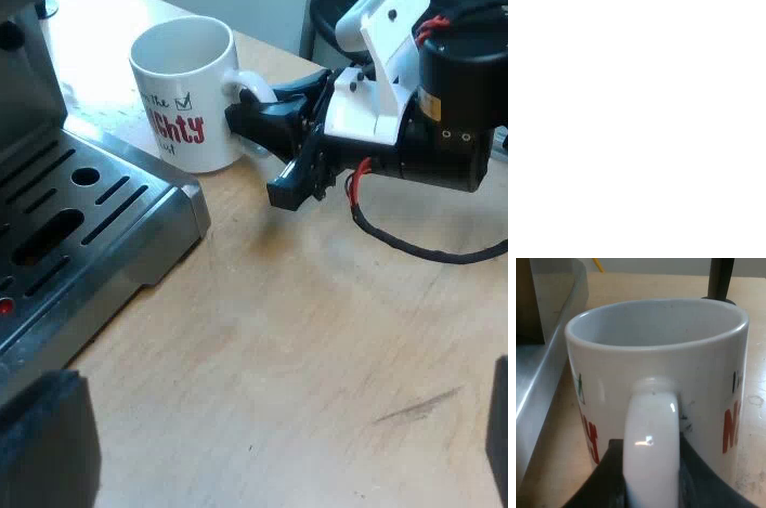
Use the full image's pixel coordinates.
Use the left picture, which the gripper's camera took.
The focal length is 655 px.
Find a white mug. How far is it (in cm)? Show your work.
Pixel: (181, 91)
Edges: (178, 18), (232, 163)
Apparent size = sqrt((232 - 178)**2 + (163 - 18)**2) = 155 px
Physical size ~ 11.7 cm
Depth = focal length * physical size / apparent size = 655 * 11.7 / 155 = 49.4 cm
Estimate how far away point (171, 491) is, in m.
0.38
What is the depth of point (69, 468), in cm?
10.5
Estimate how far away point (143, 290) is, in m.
0.47
